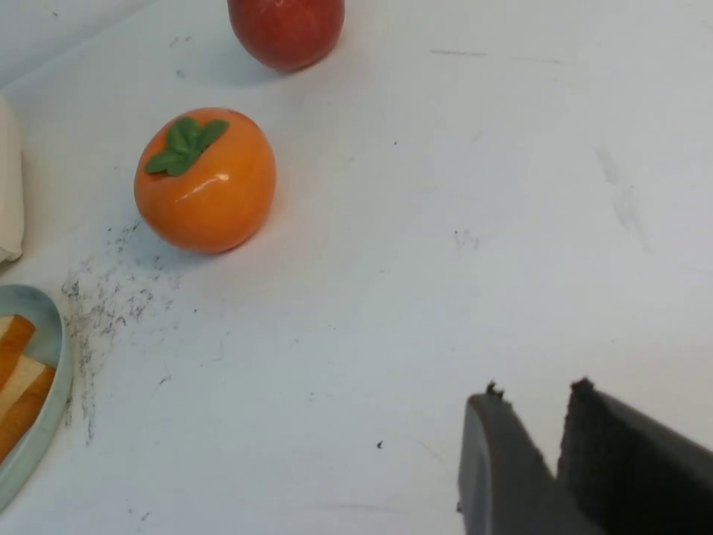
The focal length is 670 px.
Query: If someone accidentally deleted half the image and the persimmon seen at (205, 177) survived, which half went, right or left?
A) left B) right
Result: B) right
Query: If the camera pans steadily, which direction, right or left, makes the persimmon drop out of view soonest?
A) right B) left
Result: A) right
